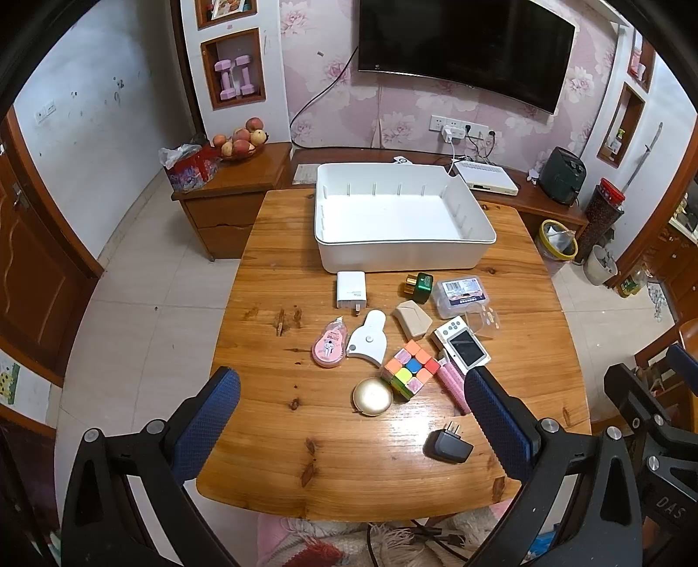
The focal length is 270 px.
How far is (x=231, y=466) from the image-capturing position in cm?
28.0

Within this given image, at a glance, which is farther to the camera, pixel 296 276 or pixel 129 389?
pixel 129 389

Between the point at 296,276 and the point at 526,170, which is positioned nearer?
the point at 296,276

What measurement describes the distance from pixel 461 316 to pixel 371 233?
0.234 m

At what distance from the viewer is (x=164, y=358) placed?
1010 millimetres

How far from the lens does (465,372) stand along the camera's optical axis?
0.341 m

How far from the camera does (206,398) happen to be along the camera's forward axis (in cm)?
7.8

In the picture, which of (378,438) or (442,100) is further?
(442,100)

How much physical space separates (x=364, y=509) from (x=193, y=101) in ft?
10.001

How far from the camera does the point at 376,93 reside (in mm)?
1027

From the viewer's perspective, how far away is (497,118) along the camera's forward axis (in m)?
1.047

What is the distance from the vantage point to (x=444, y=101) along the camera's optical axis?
3.356 feet

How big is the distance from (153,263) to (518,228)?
1808mm

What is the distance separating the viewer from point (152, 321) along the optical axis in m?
1.111

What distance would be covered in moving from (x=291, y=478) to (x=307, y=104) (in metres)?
1.416

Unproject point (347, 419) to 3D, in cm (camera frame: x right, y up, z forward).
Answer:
(-0.3, -17.0, 32.9)

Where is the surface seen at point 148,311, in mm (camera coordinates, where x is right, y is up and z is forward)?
(-1087, -106, 1146)
